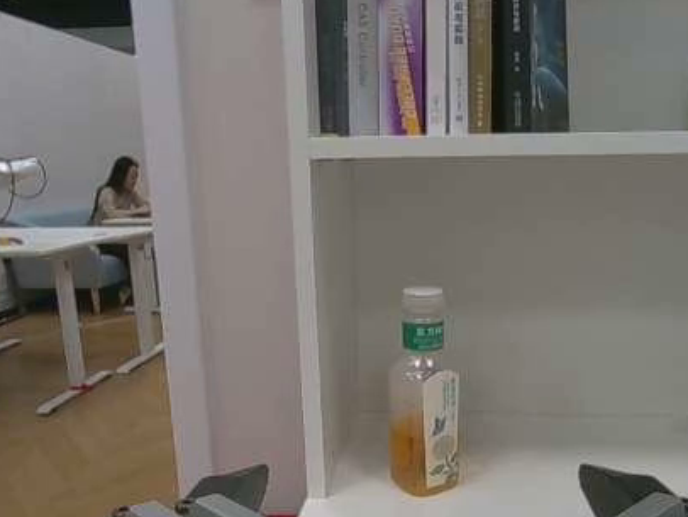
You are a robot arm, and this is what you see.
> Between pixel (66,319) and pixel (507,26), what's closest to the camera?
pixel (507,26)
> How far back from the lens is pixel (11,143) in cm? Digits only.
492.7
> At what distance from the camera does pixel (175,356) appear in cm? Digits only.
90.0
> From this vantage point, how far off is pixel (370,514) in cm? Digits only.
61.0
